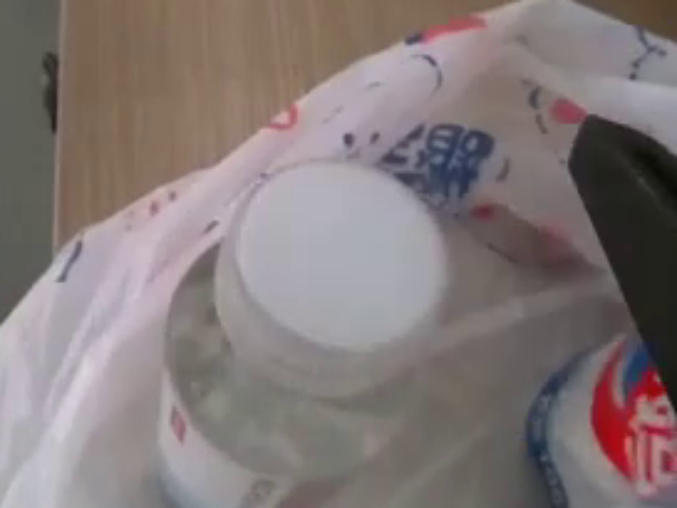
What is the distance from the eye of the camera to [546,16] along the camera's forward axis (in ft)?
0.962

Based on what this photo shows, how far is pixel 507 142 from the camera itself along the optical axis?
32.5 centimetres

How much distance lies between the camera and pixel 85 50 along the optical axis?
35.9 cm

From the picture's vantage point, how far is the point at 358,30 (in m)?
0.391

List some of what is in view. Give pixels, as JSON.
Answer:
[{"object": "capped bottle", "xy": [328, 283]}, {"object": "bag", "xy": [58, 417]}]

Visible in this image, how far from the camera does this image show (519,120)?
0.319 metres
